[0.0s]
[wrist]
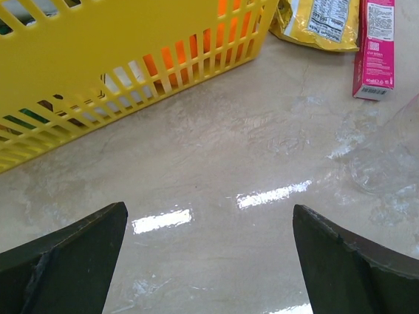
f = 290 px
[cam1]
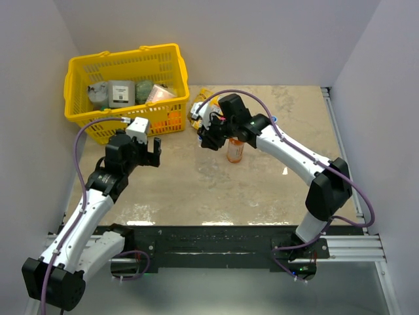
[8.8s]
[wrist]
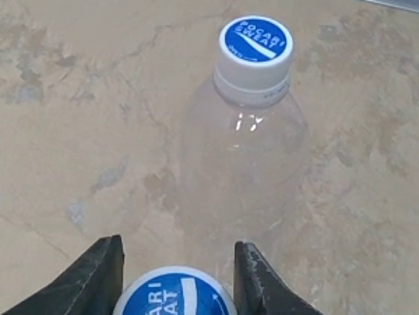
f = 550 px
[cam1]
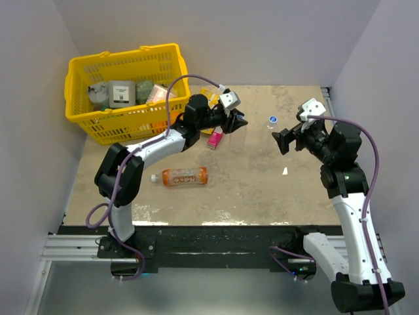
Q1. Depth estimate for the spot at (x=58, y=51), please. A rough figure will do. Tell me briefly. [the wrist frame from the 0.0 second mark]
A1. The camera is 22 centimetres from the spot at (x=58, y=51).

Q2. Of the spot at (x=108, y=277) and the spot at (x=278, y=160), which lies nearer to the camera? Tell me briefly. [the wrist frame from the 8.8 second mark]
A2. That's the spot at (x=108, y=277).

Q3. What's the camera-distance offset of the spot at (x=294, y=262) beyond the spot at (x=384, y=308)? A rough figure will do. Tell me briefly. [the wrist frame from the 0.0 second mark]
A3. Something like 25 centimetres.

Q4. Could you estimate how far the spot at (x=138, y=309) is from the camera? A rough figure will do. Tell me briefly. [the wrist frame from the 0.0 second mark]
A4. Depth: 31 centimetres.

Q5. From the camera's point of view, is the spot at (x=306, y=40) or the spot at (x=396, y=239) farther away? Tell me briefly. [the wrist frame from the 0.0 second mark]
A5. The spot at (x=306, y=40) is the more distant one.

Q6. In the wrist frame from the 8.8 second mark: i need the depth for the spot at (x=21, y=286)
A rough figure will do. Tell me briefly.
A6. Somewhere near 37 centimetres.

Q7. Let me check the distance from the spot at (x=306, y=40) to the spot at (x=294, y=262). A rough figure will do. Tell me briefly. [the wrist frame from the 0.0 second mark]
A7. 27 centimetres or so.

